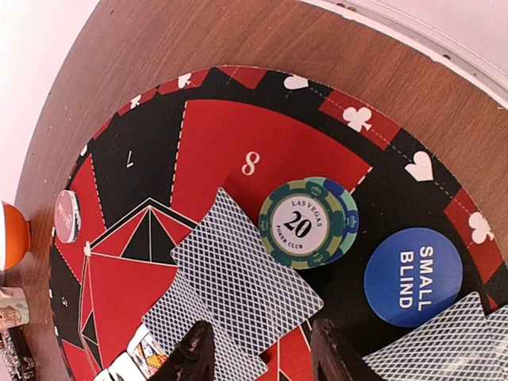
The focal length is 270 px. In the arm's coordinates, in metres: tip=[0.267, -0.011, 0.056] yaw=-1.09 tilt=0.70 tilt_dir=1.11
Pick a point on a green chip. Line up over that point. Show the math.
Green chip: pixel (300, 216)
Where the gripper would land: (297, 304)
Error right in the picture ≈ 0.008 m
Error up in the picture ≈ 0.045 m
Picture right, in the arm's axes = (cos(yaw), sin(yaw)) = (cos(-1.09), sin(-1.09)) = (0.462, -0.887)
Picture up, in the arm's axes = (-sin(yaw), cos(yaw)) = (0.887, 0.462)
Move = error right × picture right + error up × picture up = 0.008 × (0.462, -0.887) + 0.045 × (0.887, 0.462) = (0.044, 0.014) m
New position = tip + move = (0.267, -0.011) + (0.044, 0.014) = (0.311, 0.003) m
Distance to move = √(0.044² + 0.014²) = 0.046 m
Lined up before moving (within 0.02 m)? 0.046 ≥ 0.02, so no
